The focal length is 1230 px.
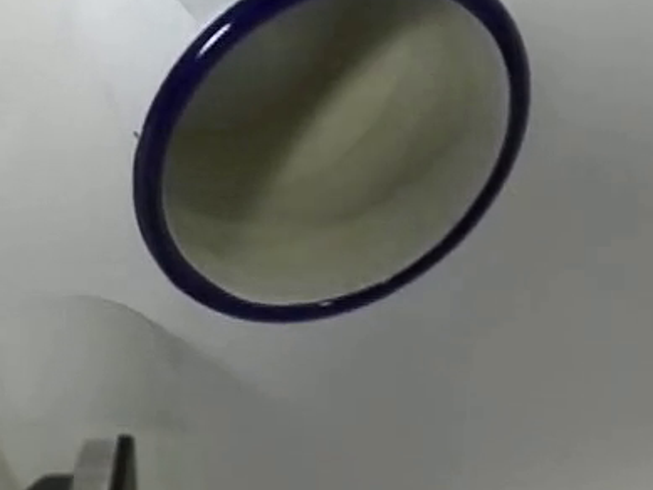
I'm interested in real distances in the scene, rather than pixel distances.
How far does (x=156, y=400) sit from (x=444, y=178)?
0.409 feet

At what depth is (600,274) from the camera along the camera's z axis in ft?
1.453

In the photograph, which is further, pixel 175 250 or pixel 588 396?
pixel 588 396

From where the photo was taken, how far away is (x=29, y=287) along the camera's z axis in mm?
353

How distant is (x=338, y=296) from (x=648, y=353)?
0.743 feet

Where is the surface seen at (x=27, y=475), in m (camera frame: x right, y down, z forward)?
(-0.079, 0.061, 0.319)

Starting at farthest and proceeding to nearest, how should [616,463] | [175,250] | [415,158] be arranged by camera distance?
[616,463] → [415,158] → [175,250]

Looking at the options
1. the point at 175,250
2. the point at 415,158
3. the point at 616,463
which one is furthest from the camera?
the point at 616,463

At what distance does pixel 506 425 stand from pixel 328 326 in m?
0.107

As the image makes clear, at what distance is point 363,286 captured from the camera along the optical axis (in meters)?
0.299

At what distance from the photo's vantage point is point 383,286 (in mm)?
301

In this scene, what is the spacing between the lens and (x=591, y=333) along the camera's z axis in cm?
46.3

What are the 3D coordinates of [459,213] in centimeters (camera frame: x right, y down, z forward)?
(3.1, -0.7, 29.8)

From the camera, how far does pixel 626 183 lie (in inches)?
16.54

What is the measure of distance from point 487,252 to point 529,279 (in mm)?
25

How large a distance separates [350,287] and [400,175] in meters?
0.032

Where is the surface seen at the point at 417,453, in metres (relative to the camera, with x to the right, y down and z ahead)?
(0.034, 0.080, 0.466)

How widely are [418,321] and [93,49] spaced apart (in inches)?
6.24

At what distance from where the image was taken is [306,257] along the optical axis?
302 millimetres

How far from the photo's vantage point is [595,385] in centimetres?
48.3

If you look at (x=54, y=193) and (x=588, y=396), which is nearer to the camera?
(x=54, y=193)

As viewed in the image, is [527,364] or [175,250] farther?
[527,364]

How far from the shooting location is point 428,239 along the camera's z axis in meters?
0.301
